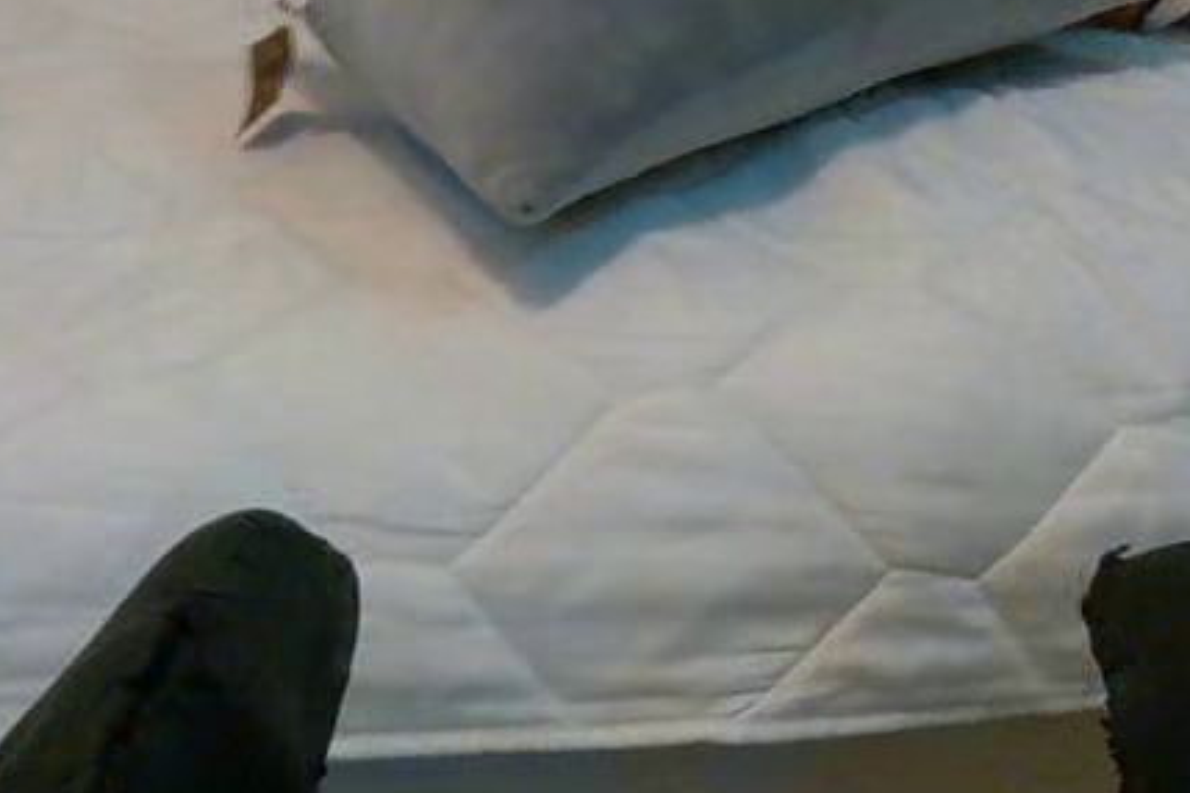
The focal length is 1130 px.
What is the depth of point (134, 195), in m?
0.47
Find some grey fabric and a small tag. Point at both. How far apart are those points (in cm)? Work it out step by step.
Grey fabric: pixel (578, 4), depth ≈ 39.6 cm
Small tag: pixel (270, 56), depth ≈ 49.3 cm
Difference across the image ≈ 14.2 cm
Depth difference = 49.3 − 39.6 = 9.7 cm
Distance = √(difference across the image² + depth difference²) = √(14.2² + 9.7²) = 17.2 cm
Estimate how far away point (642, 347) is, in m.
0.41
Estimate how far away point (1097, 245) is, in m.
0.46
